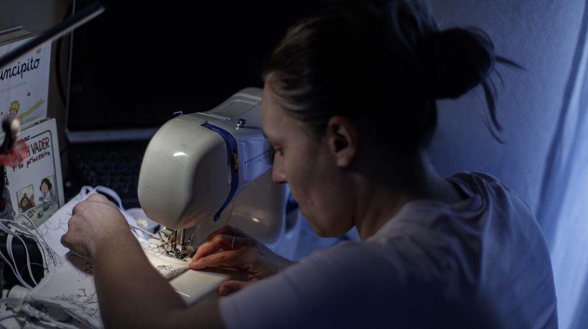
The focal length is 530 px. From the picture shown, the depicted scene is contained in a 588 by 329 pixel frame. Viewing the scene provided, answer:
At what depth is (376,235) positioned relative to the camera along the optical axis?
59 centimetres

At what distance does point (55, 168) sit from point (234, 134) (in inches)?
20.0

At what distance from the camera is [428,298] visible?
1.77 feet

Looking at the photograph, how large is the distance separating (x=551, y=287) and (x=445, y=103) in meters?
0.65

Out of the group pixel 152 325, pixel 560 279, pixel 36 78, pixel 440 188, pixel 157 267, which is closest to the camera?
pixel 152 325

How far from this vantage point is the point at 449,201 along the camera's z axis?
659mm

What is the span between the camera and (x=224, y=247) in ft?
2.81

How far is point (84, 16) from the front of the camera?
23.4 inches

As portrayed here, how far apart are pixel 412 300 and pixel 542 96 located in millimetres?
875

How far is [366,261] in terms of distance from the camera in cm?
52

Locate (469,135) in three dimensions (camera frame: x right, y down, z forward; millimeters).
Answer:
(435, -73, 1324)

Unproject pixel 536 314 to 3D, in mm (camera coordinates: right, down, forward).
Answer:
(319, 197, 699)

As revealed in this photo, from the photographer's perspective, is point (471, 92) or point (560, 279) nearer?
point (471, 92)

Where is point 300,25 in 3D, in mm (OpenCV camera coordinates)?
(8, -165, 634)

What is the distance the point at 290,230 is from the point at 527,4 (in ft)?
2.37

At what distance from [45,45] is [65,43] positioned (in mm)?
245

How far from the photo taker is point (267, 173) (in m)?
1.06

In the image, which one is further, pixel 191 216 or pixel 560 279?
pixel 560 279

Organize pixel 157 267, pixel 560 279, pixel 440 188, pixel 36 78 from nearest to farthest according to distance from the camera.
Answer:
pixel 440 188
pixel 157 267
pixel 36 78
pixel 560 279

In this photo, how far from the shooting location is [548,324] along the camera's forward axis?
73cm

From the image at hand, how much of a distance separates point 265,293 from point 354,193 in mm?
195

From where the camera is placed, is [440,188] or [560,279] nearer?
[440,188]

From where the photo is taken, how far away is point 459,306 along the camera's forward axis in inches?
22.2
